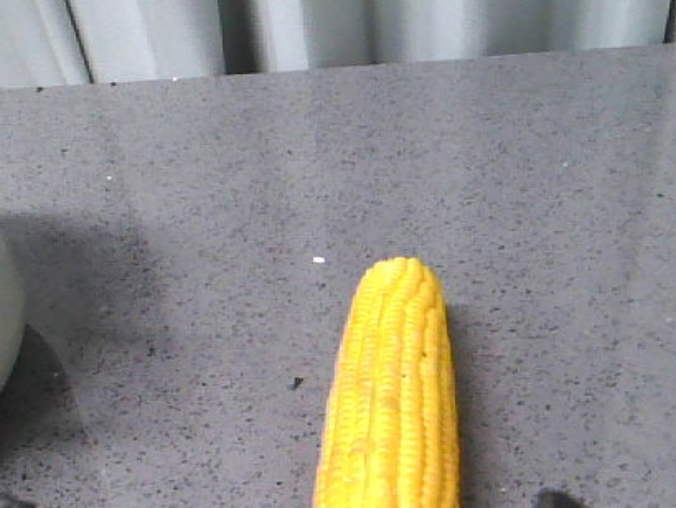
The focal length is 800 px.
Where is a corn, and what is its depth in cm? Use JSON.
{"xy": [388, 469], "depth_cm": 27.6}
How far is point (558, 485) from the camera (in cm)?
32.0
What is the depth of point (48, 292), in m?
0.460
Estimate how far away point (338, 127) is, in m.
0.565
